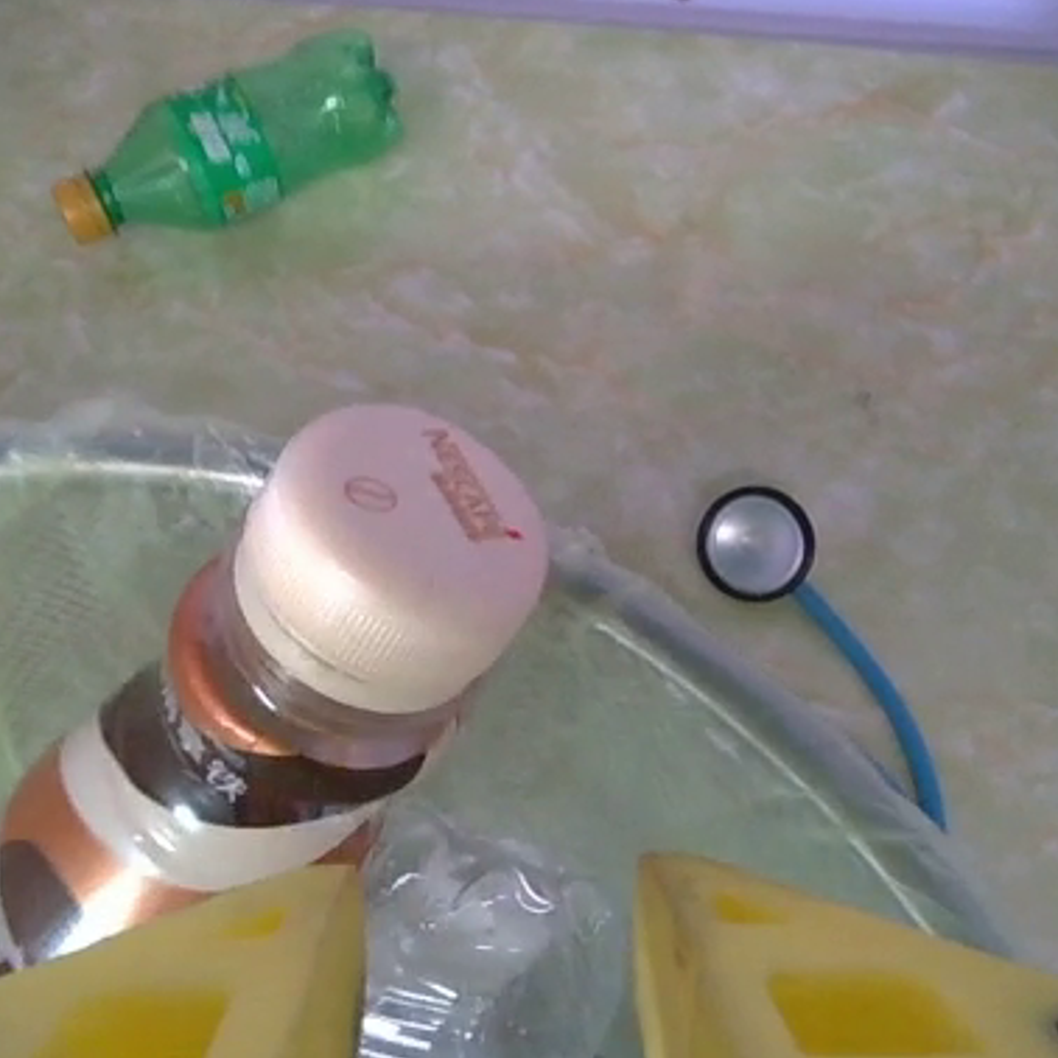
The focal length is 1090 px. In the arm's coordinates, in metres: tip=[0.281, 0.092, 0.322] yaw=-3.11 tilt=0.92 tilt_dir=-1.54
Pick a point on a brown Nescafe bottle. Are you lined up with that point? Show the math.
Brown Nescafe bottle: at (331, 647)
Spot straight below the gripper: (502, 1025)
Error right in the image ≈ -0.016 m
Error up in the image ≈ 0.027 m
Image right, in the arm's axes = (cos(yaw), sin(yaw)) = (cos(-3.11), sin(-3.11)) = (-1.000, -0.032)
Image up, in the arm's axes = (-sin(yaw), cos(yaw)) = (0.032, -1.000)
Move = error right × image right + error up × image up = -0.016 × (-1.000, -0.032) + 0.027 × (0.032, -1.000) = (0.017, -0.026) m
Target = tip + move = (0.281, 0.092) + (0.017, -0.026) = (0.298, 0.066) m
Distance to move = √(0.017² + (-0.026)²) = 0.031 m
Lined up (within 0.02 m)? 0.031 ≥ 0.02, so no
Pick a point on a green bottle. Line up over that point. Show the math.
Green bottle: at (205, 158)
Spot straight below the gripper: (502, 1025)
Error right in the image ≈ -0.118 m
Error up in the image ≈ 0.338 m
Image right, in the arm's axes = (cos(yaw), sin(yaw)) = (cos(-3.11), sin(-3.11)) = (-1.000, -0.032)
Image up, in the arm's axes = (-sin(yaw), cos(yaw)) = (0.032, -1.000)
Move = error right × image right + error up × image up = -0.118 × (-1.000, -0.032) + 0.338 × (0.032, -1.000) = (0.129, -0.334) m
Target = tip + move = (0.281, 0.092) + (0.129, -0.334) = (0.410, -0.242) m
Distance to move = √(0.129² + (-0.334)²) = 0.358 m
Lined up already (within 0.02 m)? 0.358 ≥ 0.02, so no
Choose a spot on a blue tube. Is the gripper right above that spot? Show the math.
Blue tube: at (871, 678)
Spot straight below the gripper: (502, 1025)
Error right in the image ≈ 0.146 m
Error up in the image ≈ 0.116 m
Image right, in the arm's axes = (cos(yaw), sin(yaw)) = (cos(-3.11), sin(-3.11)) = (-1.000, -0.032)
Image up, in the arm's axes = (-sin(yaw), cos(yaw)) = (0.032, -1.000)
Move = error right × image right + error up × image up = 0.146 × (-1.000, -0.032) + 0.116 × (0.032, -1.000) = (-0.142, -0.121) m
Target = tip + move = (0.281, 0.092) + (-0.142, -0.121) = (0.139, -0.029) m
Distance to move = √((-0.142)² + (-0.121)²) = 0.187 m
Lined up (within 0.02 m)? 0.187 ≥ 0.02, so no
